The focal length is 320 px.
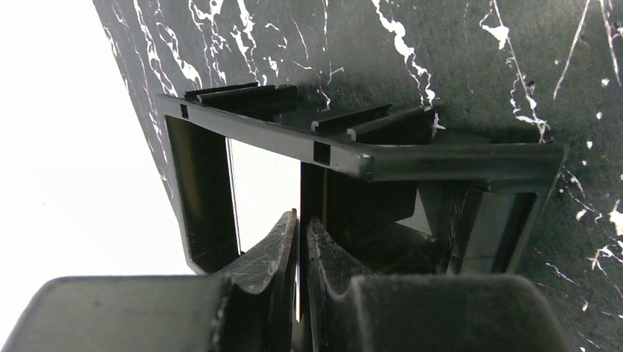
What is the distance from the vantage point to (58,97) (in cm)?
39.9

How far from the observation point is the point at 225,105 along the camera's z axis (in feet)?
0.531

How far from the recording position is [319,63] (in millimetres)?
187

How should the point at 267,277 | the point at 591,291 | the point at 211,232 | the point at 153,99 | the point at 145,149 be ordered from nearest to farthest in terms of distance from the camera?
the point at 267,277, the point at 591,291, the point at 211,232, the point at 153,99, the point at 145,149

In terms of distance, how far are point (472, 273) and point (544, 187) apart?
0.131ft

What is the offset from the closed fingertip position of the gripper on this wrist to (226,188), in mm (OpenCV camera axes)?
(-49, -11, 59)

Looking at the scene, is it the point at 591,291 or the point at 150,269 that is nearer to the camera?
the point at 591,291

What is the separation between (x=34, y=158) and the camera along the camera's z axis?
0.379m

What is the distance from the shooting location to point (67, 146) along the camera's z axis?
401mm

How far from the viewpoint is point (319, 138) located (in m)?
0.102

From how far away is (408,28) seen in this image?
146 mm

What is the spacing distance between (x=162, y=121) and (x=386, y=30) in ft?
0.421

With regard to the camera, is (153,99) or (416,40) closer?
(416,40)

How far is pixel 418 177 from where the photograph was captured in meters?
0.094

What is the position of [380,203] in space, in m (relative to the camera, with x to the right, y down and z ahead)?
(0.032, 0.010, 0.134)

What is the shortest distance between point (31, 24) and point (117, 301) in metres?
0.521

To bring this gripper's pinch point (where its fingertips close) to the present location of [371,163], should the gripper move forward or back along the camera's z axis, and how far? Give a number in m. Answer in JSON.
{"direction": "back", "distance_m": 0.060}

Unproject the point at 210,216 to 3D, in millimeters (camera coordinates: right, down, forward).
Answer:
(-62, 25, 208)

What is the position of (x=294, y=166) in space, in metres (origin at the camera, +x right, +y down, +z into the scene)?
(-0.004, -0.005, 0.124)

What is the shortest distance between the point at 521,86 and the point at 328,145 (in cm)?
8.5

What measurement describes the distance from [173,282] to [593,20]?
0.145 metres

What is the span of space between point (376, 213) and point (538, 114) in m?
0.074

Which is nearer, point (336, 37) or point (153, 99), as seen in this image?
point (336, 37)

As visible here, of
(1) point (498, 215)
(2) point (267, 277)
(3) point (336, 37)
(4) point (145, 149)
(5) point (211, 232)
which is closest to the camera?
(2) point (267, 277)

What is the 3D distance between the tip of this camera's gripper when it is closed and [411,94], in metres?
0.080

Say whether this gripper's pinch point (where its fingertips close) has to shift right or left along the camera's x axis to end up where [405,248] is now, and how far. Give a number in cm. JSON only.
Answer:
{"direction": "right", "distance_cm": 5.0}

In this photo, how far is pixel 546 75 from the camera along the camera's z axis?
0.383 ft
